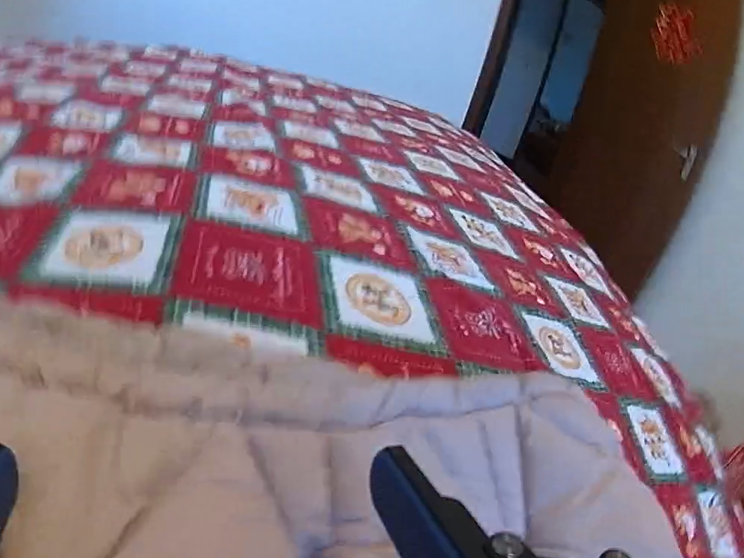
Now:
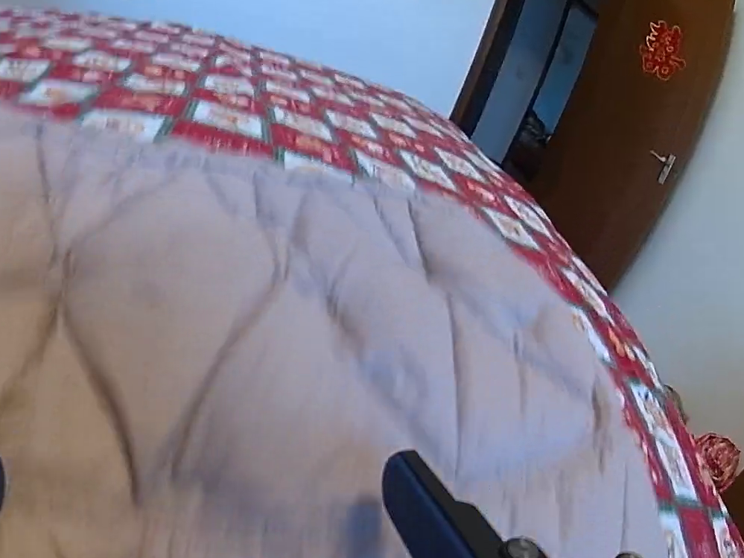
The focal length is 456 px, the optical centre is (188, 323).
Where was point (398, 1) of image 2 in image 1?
[401, 2]
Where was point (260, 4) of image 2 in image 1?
[259, 14]
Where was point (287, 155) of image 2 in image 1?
[335, 262]
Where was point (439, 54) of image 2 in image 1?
[449, 54]
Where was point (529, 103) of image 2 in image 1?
[536, 93]
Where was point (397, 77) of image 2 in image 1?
[407, 81]
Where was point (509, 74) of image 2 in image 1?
[515, 66]
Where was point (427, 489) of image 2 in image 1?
on the gripper
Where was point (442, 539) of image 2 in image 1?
on the gripper
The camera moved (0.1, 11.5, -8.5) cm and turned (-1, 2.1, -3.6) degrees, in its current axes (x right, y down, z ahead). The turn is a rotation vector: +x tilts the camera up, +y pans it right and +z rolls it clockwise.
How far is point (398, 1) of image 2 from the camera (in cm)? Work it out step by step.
Same point in image 1: (401, 2)
Lens distortion: too large to triangulate
Depth ≈ 154.1 cm
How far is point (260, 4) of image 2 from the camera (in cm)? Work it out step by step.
Same point in image 1: (259, 14)
Lens distortion: too large to triangulate
Depth ≈ 163.8 cm
